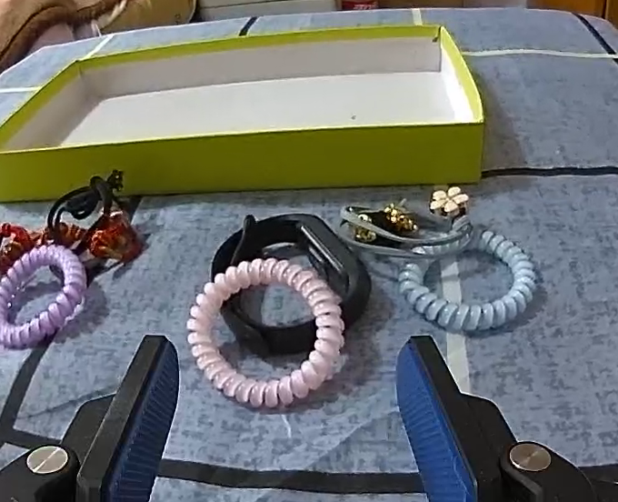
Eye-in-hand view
Verify: the green box at <234, 169> has smaller depth from the camera than the spot at pixel <456, 330>. (yes/no) -> no
Verify: the spot at pixel <39, 119> has smaller depth from the camera than the spot at pixel <237, 339>. (yes/no) -> no
Verify: the spot at pixel <345, 383> has smaller depth from the camera than the spot at pixel <570, 195>. (yes/no) -> yes
Verify: the spot at pixel <85, 314> has smaller depth from the camera than the spot at pixel <234, 488>. (yes/no) -> no
Q: distance between the spot at pixel <85, 314> and the green box at <234, 169>? Tell me briefly. -> They're about 9.9 cm apart.
